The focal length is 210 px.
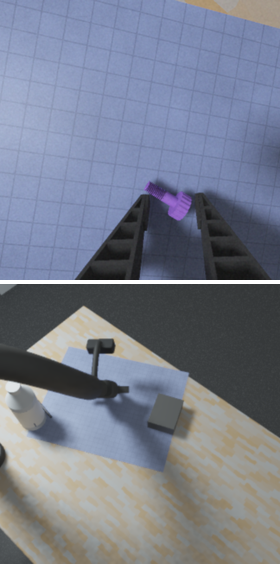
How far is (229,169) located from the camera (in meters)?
0.117

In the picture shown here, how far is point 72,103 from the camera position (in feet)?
0.390

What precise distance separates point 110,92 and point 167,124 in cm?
3.6

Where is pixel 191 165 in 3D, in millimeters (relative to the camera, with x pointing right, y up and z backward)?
(31, -15, -118)

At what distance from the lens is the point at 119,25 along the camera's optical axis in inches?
4.60

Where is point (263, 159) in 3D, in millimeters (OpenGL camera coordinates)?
(76, -12, -116)

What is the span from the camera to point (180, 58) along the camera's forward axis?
11.6 cm

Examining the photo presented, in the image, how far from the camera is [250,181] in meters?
0.117

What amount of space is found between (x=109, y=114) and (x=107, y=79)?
0.063 ft

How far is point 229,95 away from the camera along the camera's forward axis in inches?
4.55

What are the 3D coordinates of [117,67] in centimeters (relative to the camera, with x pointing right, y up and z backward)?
(-1.1, 4.0, -11.8)

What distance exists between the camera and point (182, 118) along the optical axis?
0.117 meters

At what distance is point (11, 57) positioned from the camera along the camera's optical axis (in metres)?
0.119

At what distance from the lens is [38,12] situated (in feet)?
0.388
